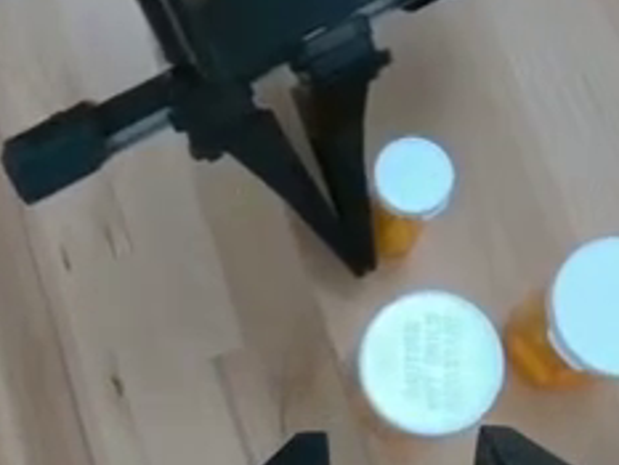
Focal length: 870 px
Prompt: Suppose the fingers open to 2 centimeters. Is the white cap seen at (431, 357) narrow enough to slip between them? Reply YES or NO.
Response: NO.

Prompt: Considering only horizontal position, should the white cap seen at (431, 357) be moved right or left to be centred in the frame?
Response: Left.

